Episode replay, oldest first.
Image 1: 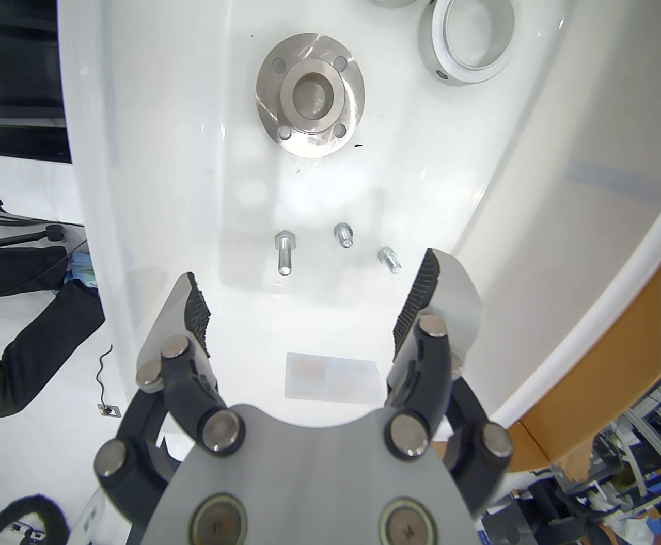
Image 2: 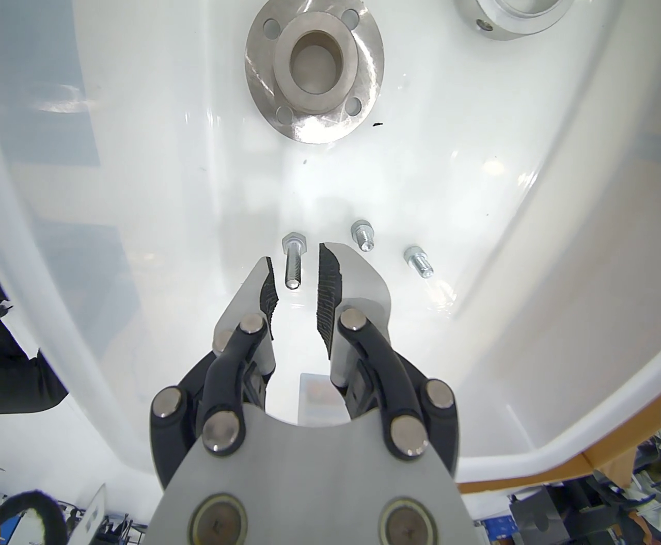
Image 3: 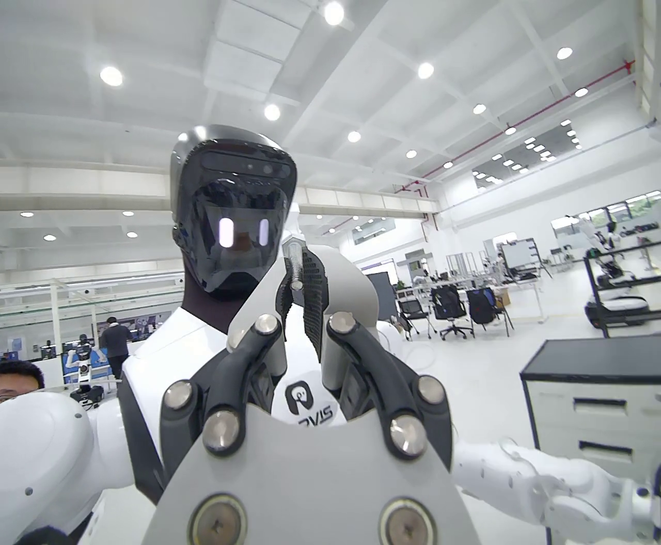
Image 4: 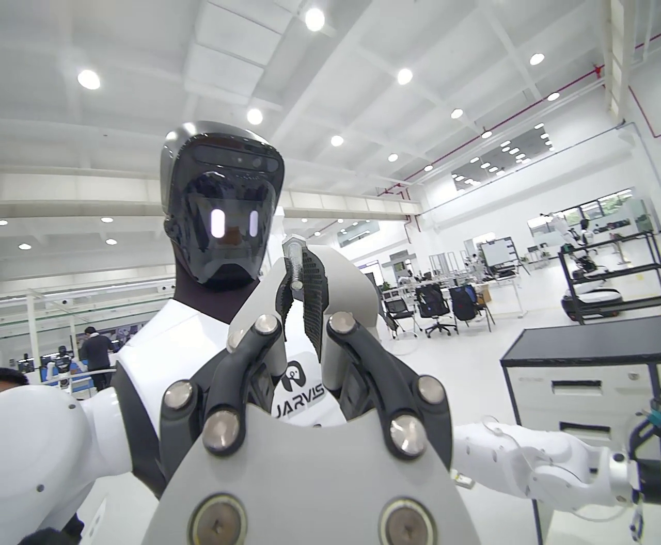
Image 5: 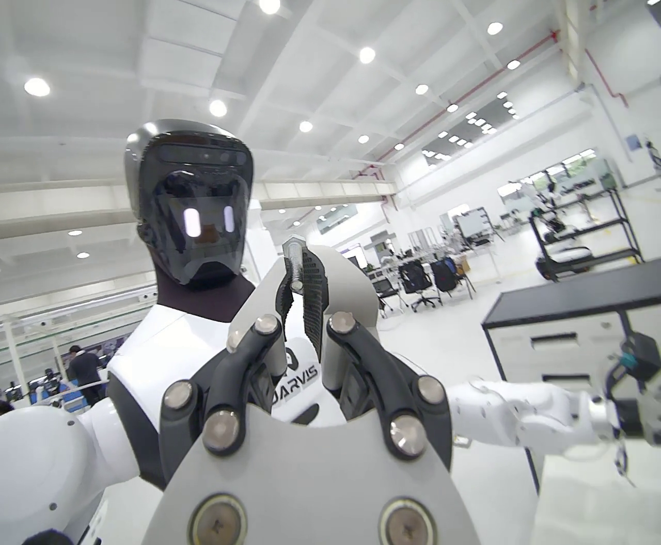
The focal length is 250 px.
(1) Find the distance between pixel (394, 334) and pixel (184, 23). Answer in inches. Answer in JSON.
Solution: {"value_in": 196.8}
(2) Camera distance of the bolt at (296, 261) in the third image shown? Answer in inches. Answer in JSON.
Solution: {"value_in": 5.0}
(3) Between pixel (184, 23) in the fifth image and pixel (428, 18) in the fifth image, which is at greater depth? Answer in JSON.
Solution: {"value": "pixel (428, 18) in the fifth image"}
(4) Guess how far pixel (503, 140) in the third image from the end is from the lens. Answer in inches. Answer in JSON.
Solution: {"value_in": 219.7}
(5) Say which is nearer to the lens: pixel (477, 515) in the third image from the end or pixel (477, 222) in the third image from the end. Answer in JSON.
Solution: {"value": "pixel (477, 515) in the third image from the end"}
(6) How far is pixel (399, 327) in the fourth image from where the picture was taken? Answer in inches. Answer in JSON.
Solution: {"value_in": 208.7}
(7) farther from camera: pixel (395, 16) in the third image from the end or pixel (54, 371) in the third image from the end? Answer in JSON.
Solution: {"value": "pixel (54, 371) in the third image from the end"}
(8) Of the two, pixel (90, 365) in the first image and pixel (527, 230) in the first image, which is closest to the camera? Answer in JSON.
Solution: {"value": "pixel (527, 230) in the first image"}
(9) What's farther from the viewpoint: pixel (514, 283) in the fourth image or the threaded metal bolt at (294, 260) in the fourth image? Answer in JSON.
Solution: {"value": "pixel (514, 283) in the fourth image"}
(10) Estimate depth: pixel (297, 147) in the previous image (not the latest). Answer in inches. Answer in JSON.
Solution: {"value_in": 202.3}
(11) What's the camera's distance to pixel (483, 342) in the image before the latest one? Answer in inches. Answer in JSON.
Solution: {"value_in": 134.9}
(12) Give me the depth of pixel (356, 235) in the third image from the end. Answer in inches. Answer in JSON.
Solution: {"value_in": 281.0}
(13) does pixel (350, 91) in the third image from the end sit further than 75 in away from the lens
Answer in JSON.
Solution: {"value": true}
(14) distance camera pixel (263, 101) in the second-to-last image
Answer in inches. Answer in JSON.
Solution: {"value_in": 155.1}
